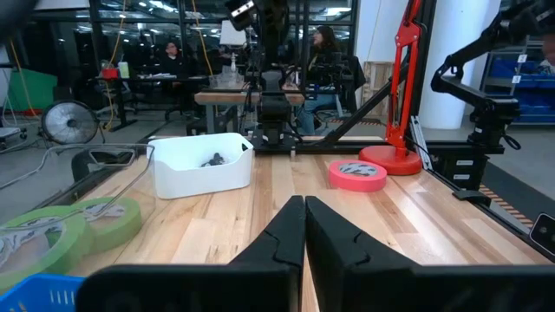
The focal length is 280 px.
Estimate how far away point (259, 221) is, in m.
0.45
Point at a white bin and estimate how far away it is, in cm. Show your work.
Location: (184, 178)
Edge pixels: (155, 170), (253, 157)
Apparent span = sqrt((253 - 155)**2 + (170 - 157)**2) = 99 px
Physical span ~ 18.0 cm
Depth = focal length * physical span / apparent span = 280 * 18.0 / 99 = 50.9 cm
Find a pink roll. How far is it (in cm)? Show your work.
Location: (357, 176)
Edge pixels: (329, 172), (386, 179)
Apparent span = sqrt((386 - 329)**2 + (179 - 172)**2) = 57 px
Physical span ~ 11.3 cm
Depth = focal length * physical span / apparent span = 280 * 11.3 / 57 = 55.5 cm
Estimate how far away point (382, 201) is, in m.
0.52
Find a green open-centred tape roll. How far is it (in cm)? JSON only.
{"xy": [64, 255], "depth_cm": 30.8}
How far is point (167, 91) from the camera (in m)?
4.25
